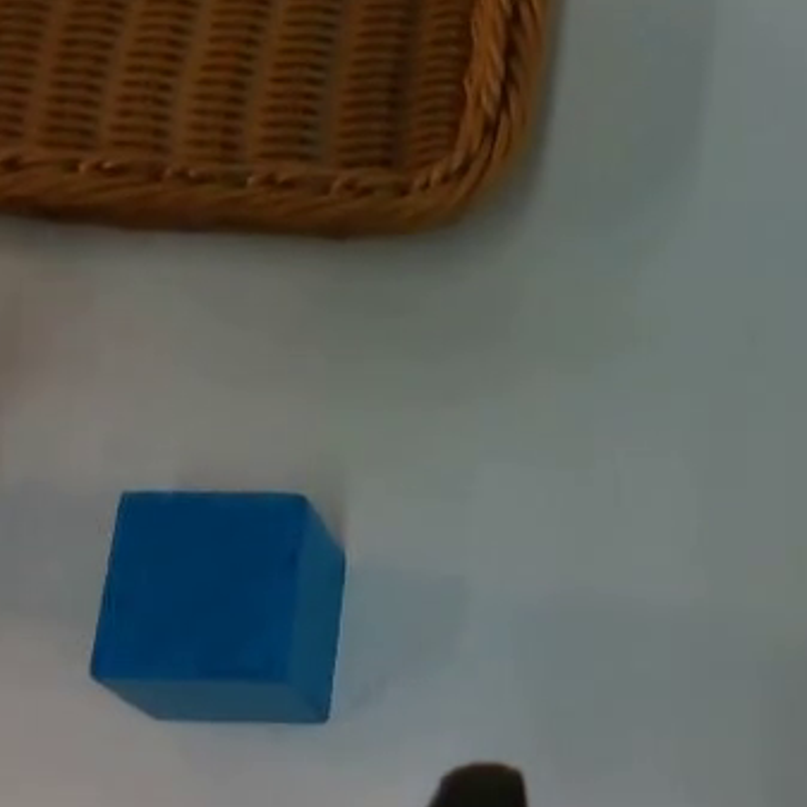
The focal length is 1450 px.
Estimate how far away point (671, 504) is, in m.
0.42
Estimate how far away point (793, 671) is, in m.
0.40
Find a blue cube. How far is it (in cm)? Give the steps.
Position in the image: (216, 607)
Endpoints: (101, 600), (341, 612)
Apparent span = √((341 - 101)² + (612 - 600)²) = 240 px
Actual span ≈ 6.5 cm
Depth = focal length · actual span / apparent span = 1450 · 6.5 / 240 = 39.3 cm
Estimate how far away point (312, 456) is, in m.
0.43
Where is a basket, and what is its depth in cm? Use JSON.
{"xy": [164, 73], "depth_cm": 47.5}
